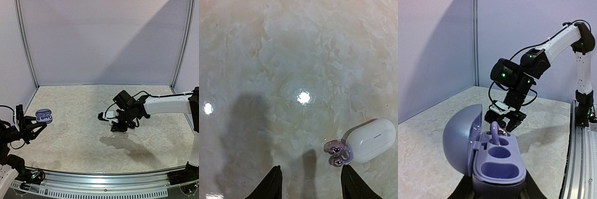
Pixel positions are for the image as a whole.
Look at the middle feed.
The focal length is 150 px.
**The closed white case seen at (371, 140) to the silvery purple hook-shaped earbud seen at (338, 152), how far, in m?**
~0.036 m

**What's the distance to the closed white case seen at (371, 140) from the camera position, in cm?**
~13.0 cm

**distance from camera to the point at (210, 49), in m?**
~0.137 m

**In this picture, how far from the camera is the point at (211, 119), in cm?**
~13.4 cm

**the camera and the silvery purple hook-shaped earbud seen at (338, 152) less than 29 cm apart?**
Yep

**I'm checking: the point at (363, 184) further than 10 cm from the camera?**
Nope

